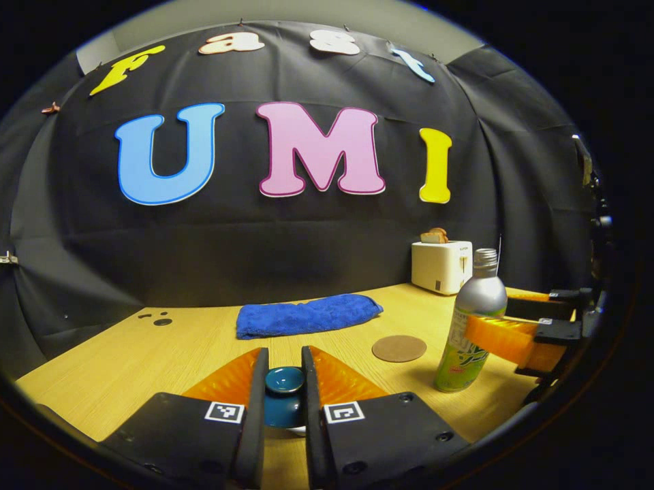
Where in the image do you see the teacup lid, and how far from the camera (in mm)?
[285,397], 90 mm

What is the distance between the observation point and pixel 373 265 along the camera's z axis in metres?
0.67

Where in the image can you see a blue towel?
(308,316)

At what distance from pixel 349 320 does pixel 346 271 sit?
0.23 metres

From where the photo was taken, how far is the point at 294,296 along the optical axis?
1.996 feet

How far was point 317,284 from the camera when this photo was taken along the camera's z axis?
0.62 meters

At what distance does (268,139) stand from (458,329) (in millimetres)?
603

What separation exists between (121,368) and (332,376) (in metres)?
0.37

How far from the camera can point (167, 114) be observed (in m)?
0.39

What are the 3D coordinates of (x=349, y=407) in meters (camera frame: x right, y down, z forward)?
(0.013, 0.072, 0.063)

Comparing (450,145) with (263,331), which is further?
(450,145)

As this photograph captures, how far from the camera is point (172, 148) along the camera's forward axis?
41.2cm

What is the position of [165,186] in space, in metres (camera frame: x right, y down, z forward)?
(-0.399, -0.176, 0.422)

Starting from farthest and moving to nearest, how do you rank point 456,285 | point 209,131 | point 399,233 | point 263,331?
point 399,233 > point 456,285 > point 209,131 > point 263,331

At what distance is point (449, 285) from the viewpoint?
0.56 m

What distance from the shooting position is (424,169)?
0.69m

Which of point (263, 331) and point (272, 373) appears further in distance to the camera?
point (263, 331)

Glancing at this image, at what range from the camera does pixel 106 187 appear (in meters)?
0.35

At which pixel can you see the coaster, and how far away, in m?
[400, 347], 0.324 m

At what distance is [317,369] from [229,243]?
49.1 cm
